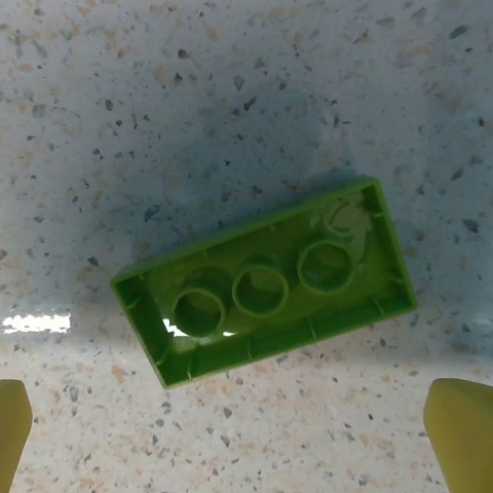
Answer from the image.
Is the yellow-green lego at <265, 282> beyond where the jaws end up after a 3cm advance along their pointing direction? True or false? false
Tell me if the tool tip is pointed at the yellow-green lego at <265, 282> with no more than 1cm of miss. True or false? false
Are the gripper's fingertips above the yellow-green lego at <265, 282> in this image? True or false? false
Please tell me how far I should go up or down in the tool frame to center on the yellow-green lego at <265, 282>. up by 2.1cm
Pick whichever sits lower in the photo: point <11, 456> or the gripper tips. point <11, 456>
